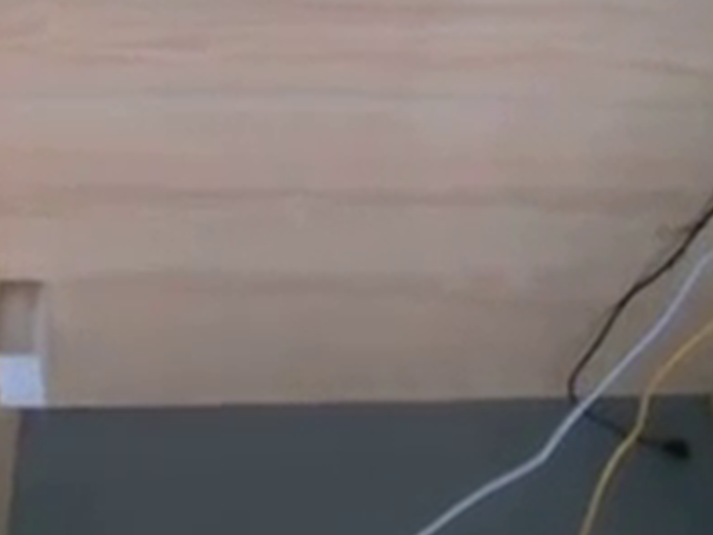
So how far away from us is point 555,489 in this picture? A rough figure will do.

119 centimetres.

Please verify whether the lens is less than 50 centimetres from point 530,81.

Nope.

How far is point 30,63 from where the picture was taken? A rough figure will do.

85 centimetres.

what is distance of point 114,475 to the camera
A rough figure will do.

114 centimetres.

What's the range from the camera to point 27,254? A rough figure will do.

100 centimetres.

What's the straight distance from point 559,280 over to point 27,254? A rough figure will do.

48 centimetres.

